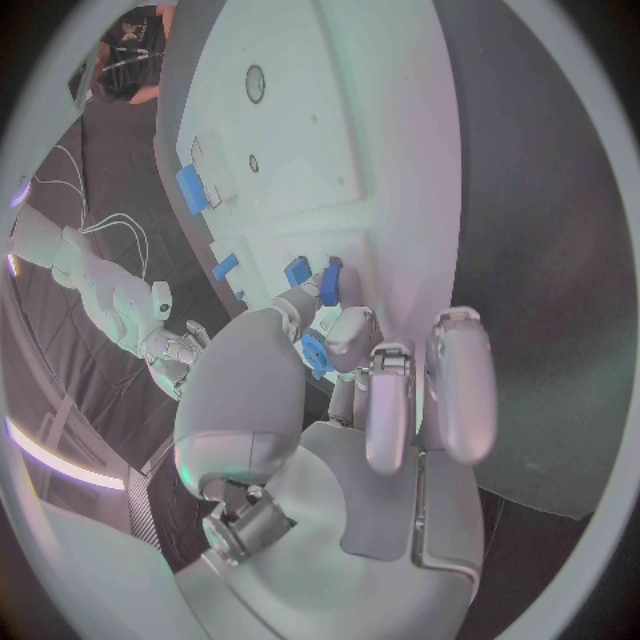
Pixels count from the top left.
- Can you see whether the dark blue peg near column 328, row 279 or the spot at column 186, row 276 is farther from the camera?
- The spot at column 186, row 276 is more distant.
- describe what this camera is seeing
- A robot hand in the foreground has its fingers at small blue pieces on a white board, with a second robot hand to the left and part of a person in dark clothing at the top left.
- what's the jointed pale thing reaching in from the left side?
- It's another robot arm with a mechanical hand.
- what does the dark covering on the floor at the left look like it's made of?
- It looks like wrinkled black fabric.
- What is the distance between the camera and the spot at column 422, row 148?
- I'd say 5.8 cm.
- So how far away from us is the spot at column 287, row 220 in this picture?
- I'd estimate 14.1 cm.
